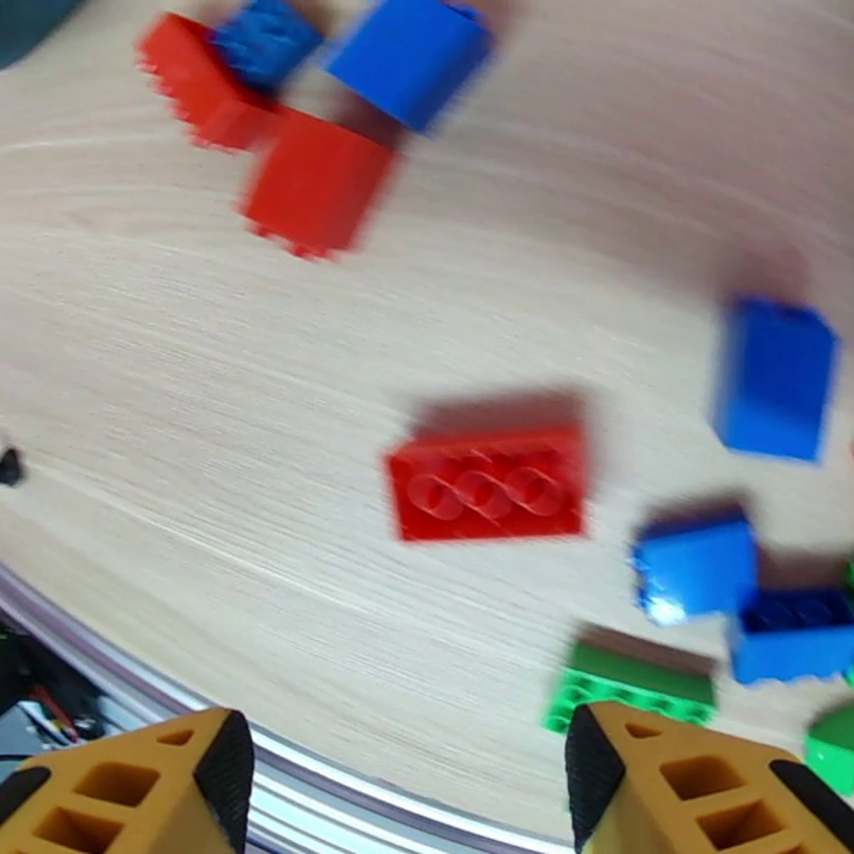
Question: Compared with the green lego at [629, 684], which side edge of the frame is the red lego at [488, 484] farther from, right or left?
Answer: Right

Question: Slicing the image top to bottom at a point between the red lego at [488, 484] and the green lego at [629, 684], would the red lego at [488, 484] be in the left or right half?
Answer: Left

